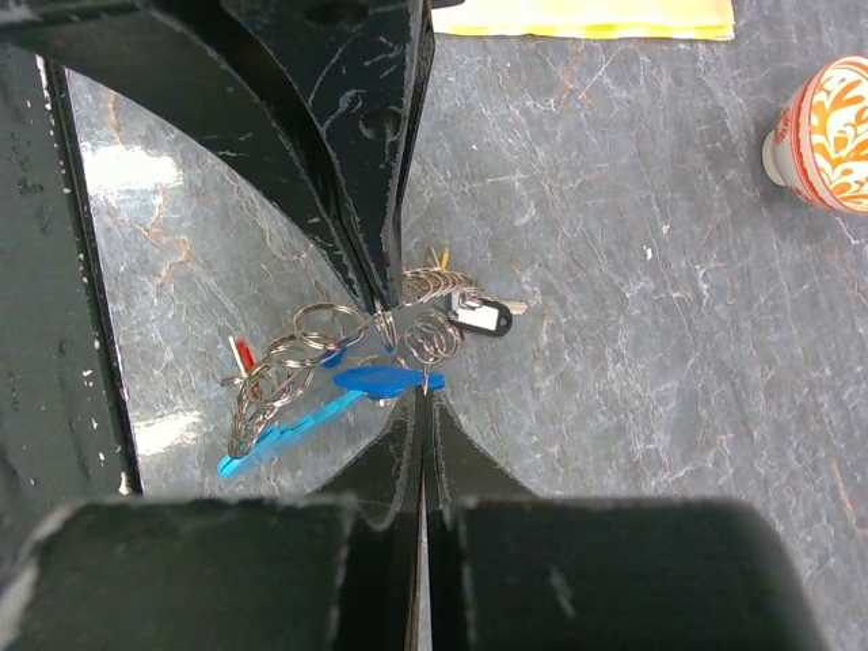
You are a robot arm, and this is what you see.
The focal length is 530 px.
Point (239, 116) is 21.1 cm above the table.
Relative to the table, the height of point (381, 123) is 21.4 cm.
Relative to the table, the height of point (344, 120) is 21.4 cm.
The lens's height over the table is 30.5 cm.
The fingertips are 16.5 cm off the table.
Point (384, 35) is 23.8 cm above the table.
